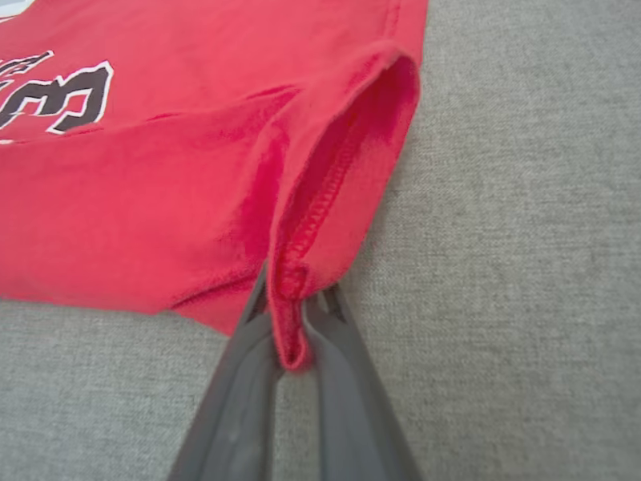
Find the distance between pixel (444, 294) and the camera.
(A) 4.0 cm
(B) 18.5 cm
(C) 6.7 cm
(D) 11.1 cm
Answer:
D
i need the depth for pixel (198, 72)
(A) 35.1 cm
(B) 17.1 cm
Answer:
B
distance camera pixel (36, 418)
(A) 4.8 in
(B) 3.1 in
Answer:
A
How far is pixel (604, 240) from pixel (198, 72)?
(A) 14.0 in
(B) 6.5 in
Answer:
B
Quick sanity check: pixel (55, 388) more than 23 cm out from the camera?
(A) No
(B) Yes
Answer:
A
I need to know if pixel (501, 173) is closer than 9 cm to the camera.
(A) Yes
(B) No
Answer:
B
